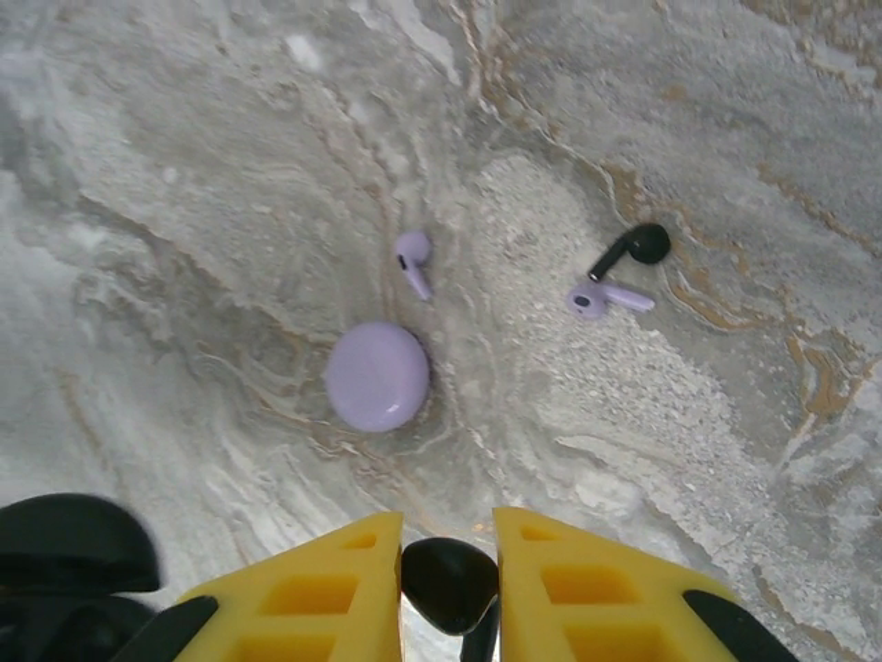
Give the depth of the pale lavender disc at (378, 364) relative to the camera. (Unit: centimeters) 23.4 cm.
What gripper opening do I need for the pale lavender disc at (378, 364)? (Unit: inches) 1.9 in.
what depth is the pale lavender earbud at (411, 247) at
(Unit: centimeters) 24.5 cm.
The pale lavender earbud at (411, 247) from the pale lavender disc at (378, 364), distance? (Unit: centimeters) 5.5 cm.
